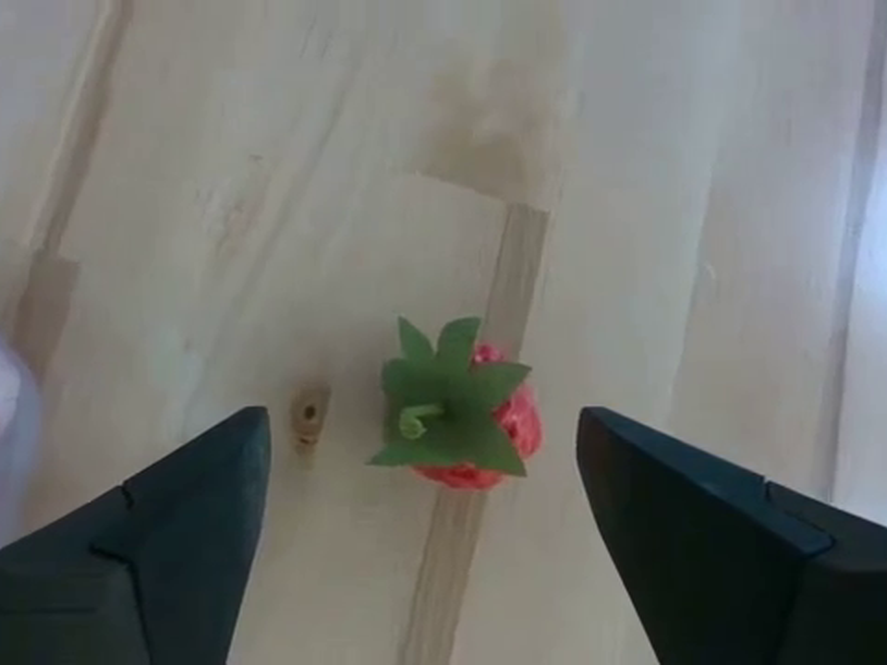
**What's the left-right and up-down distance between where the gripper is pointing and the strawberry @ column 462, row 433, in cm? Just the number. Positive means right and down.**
[0.5, 0.6]

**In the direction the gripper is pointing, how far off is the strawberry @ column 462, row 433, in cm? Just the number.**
0.9

